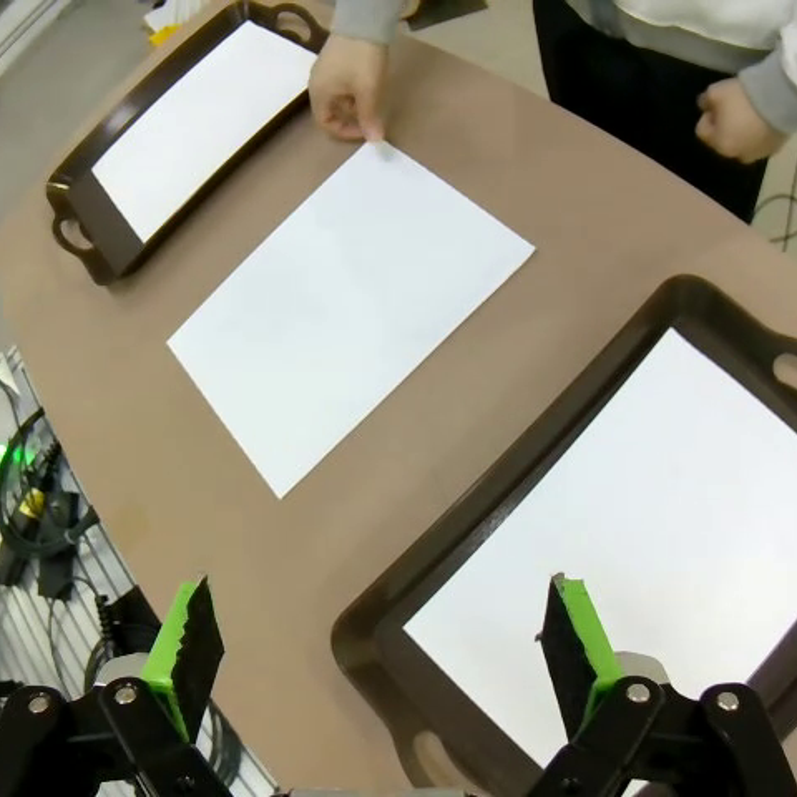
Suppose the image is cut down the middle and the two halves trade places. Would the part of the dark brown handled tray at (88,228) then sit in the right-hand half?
yes
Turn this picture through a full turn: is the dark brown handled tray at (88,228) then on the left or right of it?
left
